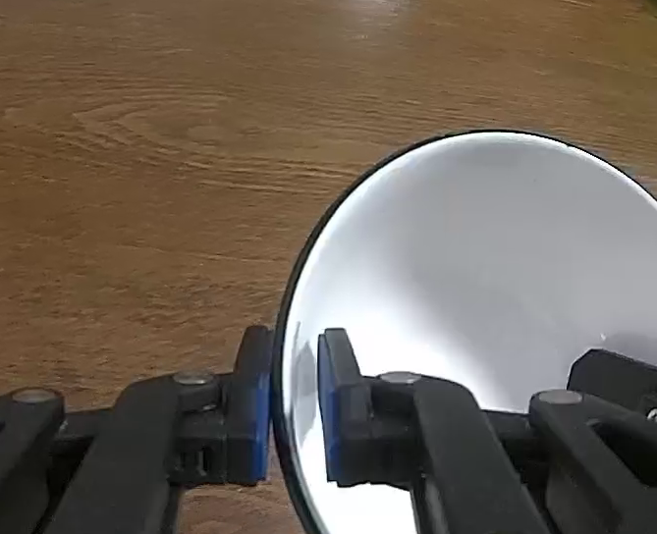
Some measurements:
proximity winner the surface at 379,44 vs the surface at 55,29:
the surface at 55,29
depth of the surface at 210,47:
18 in
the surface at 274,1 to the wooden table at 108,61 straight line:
5 in
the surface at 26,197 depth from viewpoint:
15 in
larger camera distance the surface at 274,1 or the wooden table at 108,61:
the surface at 274,1
